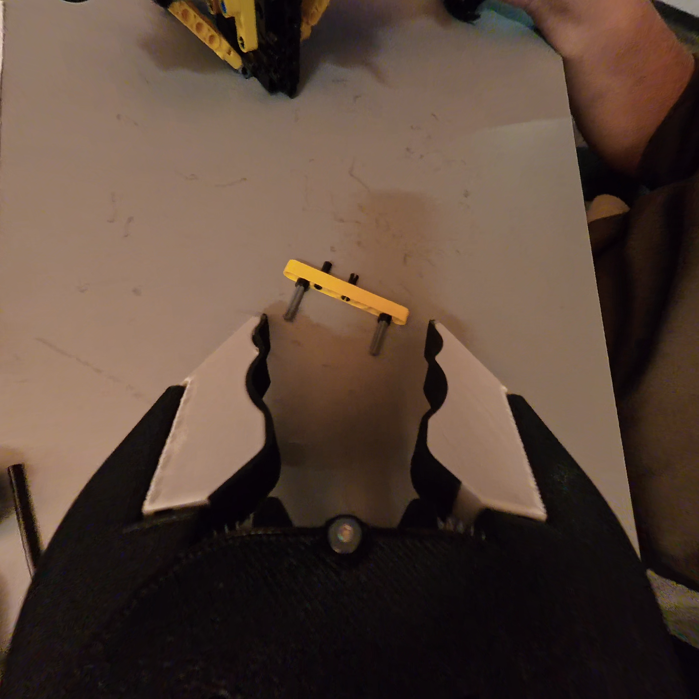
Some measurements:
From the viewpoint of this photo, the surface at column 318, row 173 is 18.1 cm away.
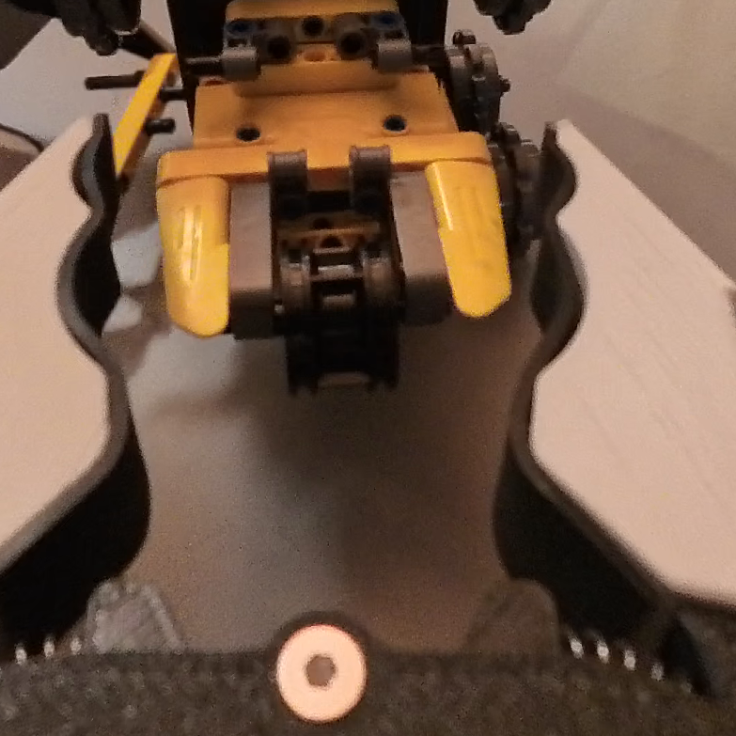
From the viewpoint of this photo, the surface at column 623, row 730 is 5.7 cm away.
